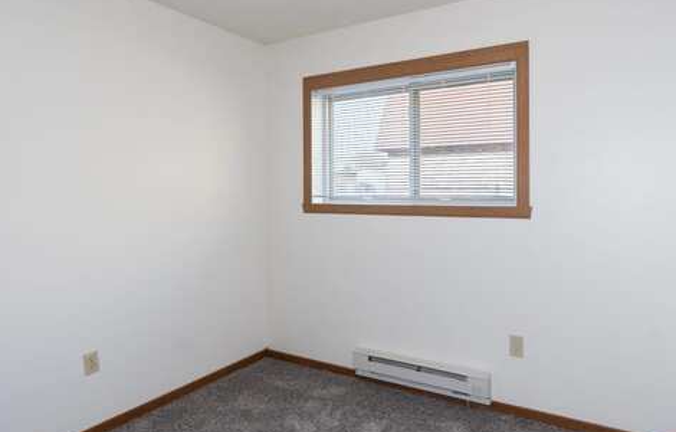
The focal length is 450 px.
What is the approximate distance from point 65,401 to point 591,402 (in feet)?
9.19

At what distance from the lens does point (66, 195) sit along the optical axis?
2.52m

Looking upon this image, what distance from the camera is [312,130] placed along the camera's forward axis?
3.46 meters

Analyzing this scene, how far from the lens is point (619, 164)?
7.28ft

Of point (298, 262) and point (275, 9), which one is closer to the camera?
point (275, 9)

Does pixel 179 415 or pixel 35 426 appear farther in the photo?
pixel 179 415

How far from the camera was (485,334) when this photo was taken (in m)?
2.68

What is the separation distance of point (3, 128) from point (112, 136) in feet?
1.70

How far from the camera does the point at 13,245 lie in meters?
2.33

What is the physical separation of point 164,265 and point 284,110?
4.79ft

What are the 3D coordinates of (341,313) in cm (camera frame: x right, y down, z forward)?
(4, 71, 332)

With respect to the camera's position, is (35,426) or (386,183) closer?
(35,426)

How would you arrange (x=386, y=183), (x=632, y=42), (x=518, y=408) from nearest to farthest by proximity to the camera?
(x=632, y=42), (x=518, y=408), (x=386, y=183)

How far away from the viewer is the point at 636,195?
217 cm

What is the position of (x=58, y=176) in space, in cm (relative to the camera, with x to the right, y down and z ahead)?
(-141, -20, 248)

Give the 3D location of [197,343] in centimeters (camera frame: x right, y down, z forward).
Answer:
(-95, 88, 323)

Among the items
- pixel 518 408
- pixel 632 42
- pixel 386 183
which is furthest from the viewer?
pixel 386 183

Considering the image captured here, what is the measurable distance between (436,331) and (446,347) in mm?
117

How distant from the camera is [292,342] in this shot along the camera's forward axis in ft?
11.8

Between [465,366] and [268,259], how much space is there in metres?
1.78

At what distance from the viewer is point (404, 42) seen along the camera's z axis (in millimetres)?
2948

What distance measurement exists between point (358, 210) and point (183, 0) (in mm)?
1694

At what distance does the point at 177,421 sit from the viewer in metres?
2.74
